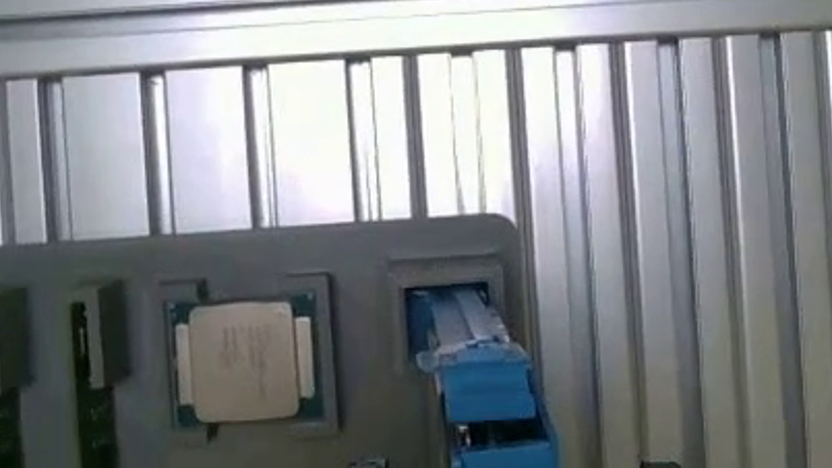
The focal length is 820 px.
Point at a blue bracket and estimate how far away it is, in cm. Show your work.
Position in the image: (499, 429)
Edge pixels: (447, 441), (549, 422)
Span in the image = √((549 − 447)² + (441 − 422)²) = 104 px
Physical span ≈ 2.0 cm
Depth = focal length × physical span / span in the image = 820 × 2.0 / 104 = 15.8 cm
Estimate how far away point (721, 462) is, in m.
0.311
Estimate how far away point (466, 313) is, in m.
0.221
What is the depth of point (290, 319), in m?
0.286
